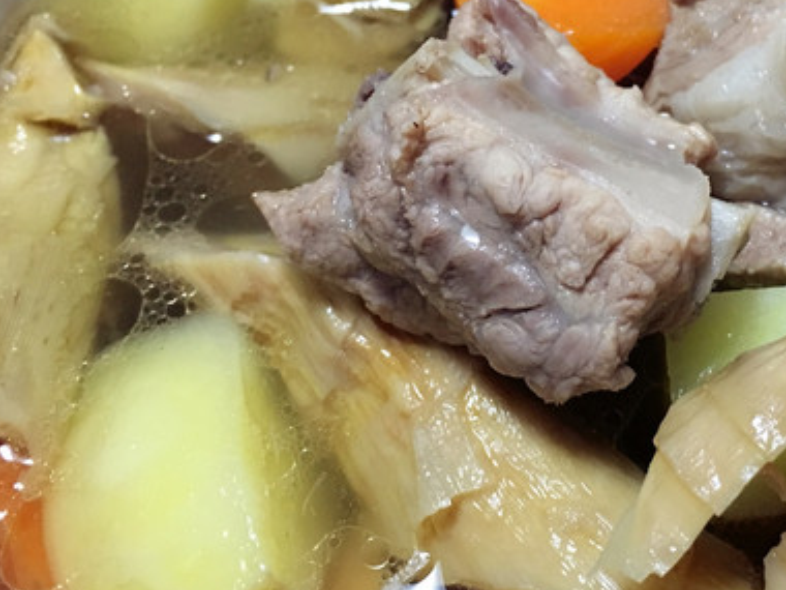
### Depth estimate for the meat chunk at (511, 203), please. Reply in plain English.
Roughly 197 mm.

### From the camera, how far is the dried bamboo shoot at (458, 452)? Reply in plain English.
Around 209 mm.

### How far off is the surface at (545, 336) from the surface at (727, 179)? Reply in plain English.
37 mm

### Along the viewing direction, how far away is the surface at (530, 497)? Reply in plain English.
Roughly 207 mm.

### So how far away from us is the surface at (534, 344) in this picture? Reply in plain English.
It's 200 mm away.

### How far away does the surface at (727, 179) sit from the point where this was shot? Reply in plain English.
Roughly 227 mm from the viewpoint.

